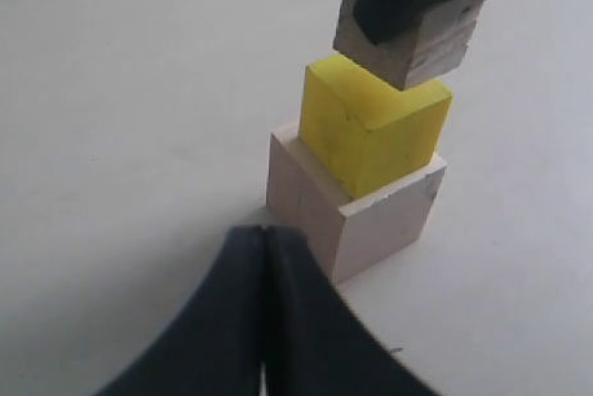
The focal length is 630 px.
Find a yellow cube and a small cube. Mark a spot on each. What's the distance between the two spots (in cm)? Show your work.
Yellow cube: at (371, 132), depth ≈ 32.9 cm
Small cube: at (350, 233), depth ≈ 38.0 cm
Difference across the image ≈ 6.2 cm
Depth difference = 38.0 − 32.9 = 5.1 cm
Straight-line distance = √(difference across the image² + depth difference²) = √(6.2² + 5.1²) = 8.0 cm
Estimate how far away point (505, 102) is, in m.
0.56
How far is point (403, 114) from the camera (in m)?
0.34
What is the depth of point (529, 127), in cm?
53.5
